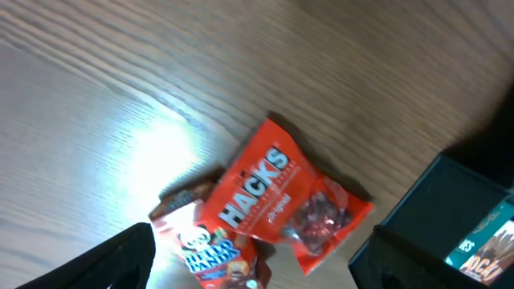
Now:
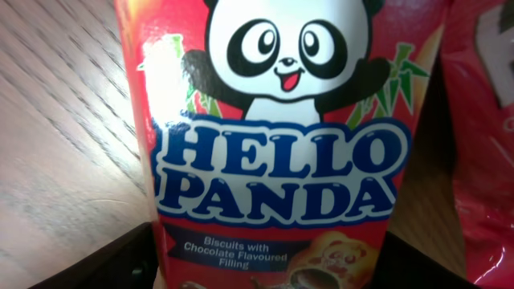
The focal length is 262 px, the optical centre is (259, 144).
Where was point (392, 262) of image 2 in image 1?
on the gripper
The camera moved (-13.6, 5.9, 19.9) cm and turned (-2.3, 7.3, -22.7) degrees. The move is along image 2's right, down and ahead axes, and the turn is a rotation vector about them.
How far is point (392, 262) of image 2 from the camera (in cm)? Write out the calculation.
Same point in image 1: it moves with the camera, so can't triangulate
Depth by eye ≈ 7.3 cm
